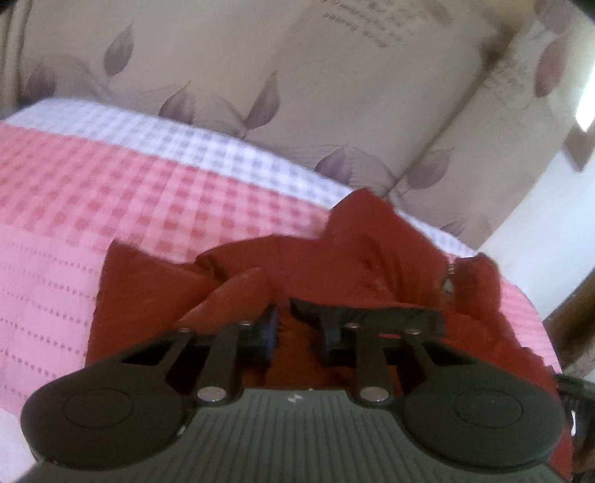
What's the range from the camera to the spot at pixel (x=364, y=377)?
Somewhere near 6.6 cm.
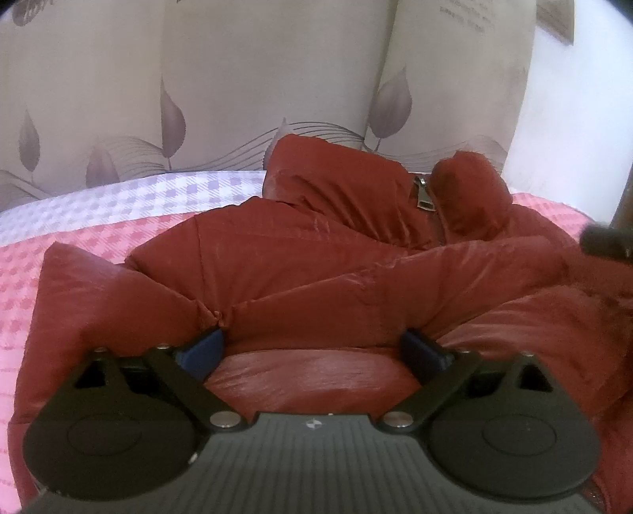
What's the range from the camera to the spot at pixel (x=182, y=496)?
Somewhere near 3.6 cm.
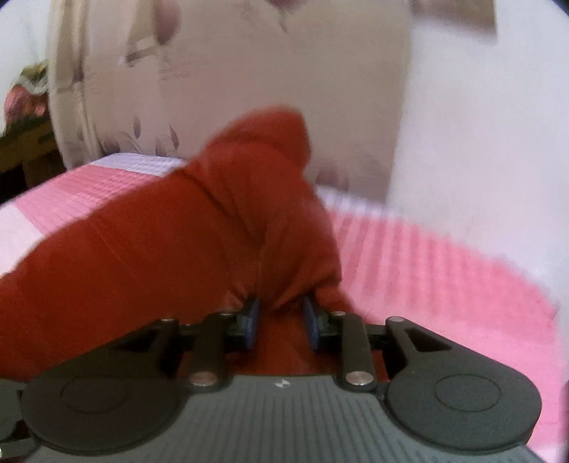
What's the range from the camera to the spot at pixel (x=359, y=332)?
Somewhere near 7.9 cm.
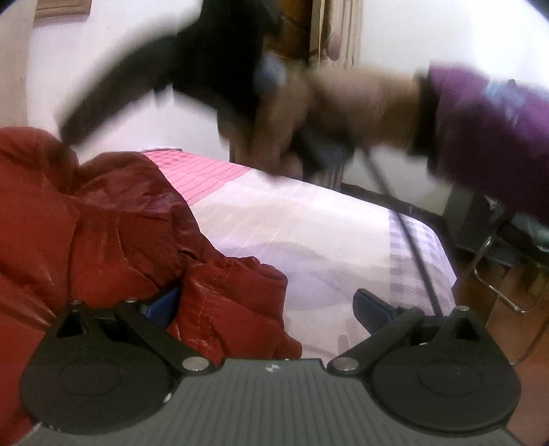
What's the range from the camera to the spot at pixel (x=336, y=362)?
Somewhere near 6.0 cm.
